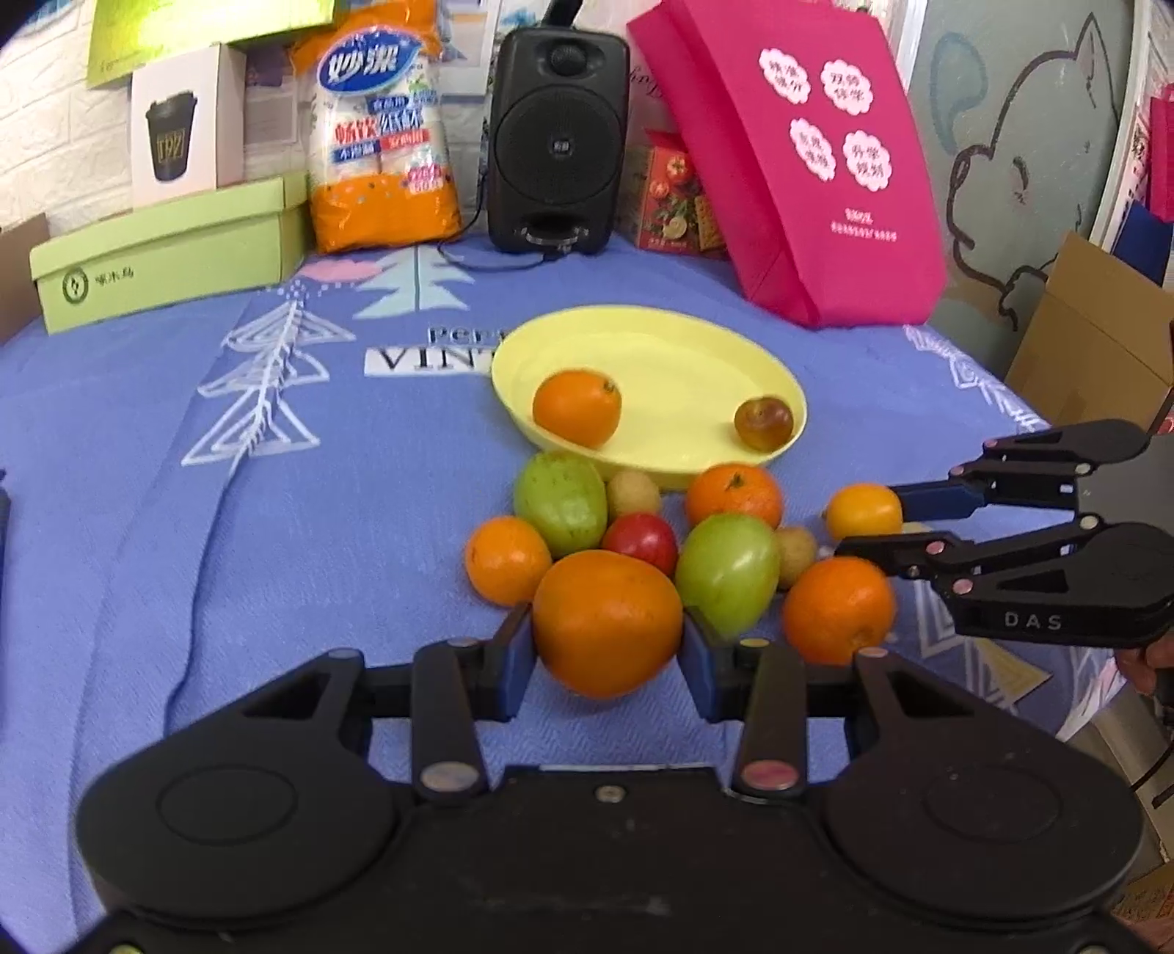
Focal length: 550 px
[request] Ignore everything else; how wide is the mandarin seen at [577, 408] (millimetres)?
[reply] about 42 mm
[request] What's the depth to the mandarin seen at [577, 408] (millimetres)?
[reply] about 256 mm
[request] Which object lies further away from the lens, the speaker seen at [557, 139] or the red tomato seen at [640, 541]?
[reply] the speaker
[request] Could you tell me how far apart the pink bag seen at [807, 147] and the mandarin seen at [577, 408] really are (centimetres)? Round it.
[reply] about 42 cm
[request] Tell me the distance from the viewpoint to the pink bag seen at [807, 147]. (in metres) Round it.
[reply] about 0.45 m
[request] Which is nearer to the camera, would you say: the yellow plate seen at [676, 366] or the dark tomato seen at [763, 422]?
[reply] the dark tomato
